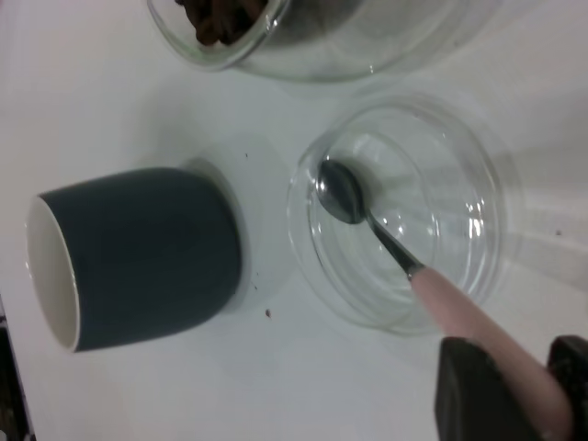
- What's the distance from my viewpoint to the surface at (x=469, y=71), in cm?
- around 17.6 cm
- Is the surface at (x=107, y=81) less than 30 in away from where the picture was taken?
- yes
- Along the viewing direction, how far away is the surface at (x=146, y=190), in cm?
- around 27.5 cm
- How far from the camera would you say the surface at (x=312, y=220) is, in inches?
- around 9.7 in
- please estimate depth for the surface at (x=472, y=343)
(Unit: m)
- around 0.117 m
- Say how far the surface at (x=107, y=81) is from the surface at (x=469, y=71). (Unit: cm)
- around 28.3 cm
